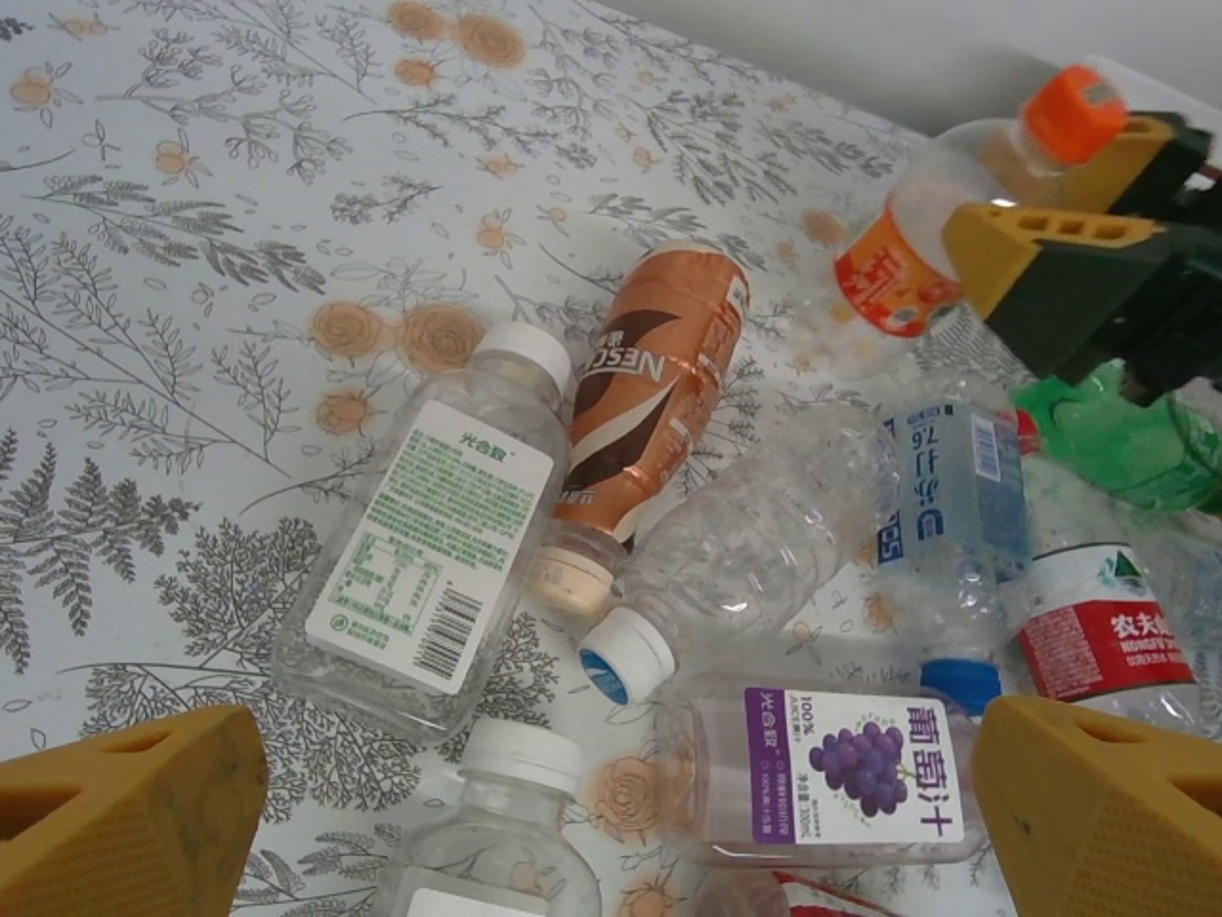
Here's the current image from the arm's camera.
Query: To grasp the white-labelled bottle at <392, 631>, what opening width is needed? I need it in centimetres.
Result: 6.3
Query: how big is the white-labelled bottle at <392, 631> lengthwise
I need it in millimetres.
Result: 157
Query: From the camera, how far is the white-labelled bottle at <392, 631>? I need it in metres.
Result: 0.237
